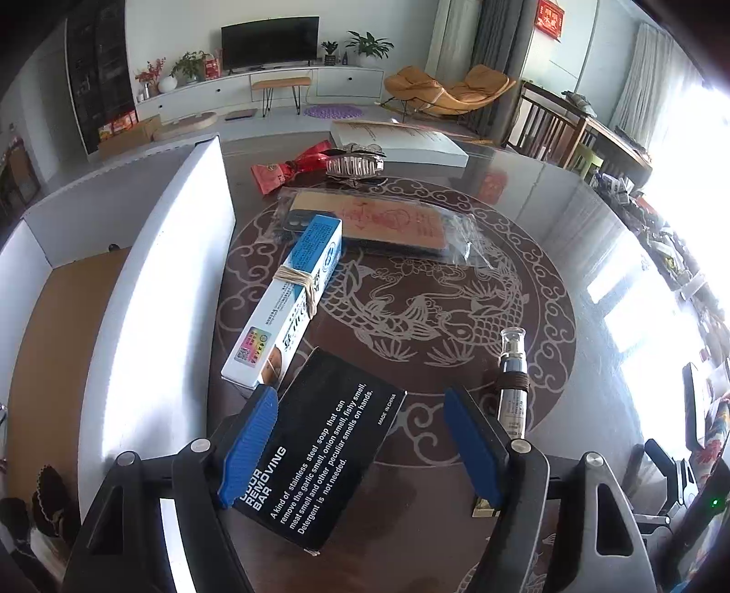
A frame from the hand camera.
I'd like the distance from the camera to the spot at column 414, row 426.
A) 17.6 centimetres B) 11.3 centimetres C) 27.3 centimetres D) 7.3 centimetres
A)

Which is the far one, the spot at column 387, row 438 or the spot at column 337, row 507?
A) the spot at column 337, row 507 B) the spot at column 387, row 438
B)

Need depth of the spot at column 379, row 229 from the camera.
A) 56.7 centimetres B) 124.0 centimetres C) 26.0 centimetres D) 11.9 centimetres
C)

What depth does the camera see the spot at column 461, row 192 at?
A) 66.9 centimetres B) 18.0 centimetres C) 34.7 centimetres
C)

Estimate depth: the spot at column 223, row 382.
A) 17.9 centimetres B) 36.6 centimetres
A)

Give me the range from the camera to the spot at column 407, row 470.
A) 7.8 centimetres B) 15.9 centimetres
B)

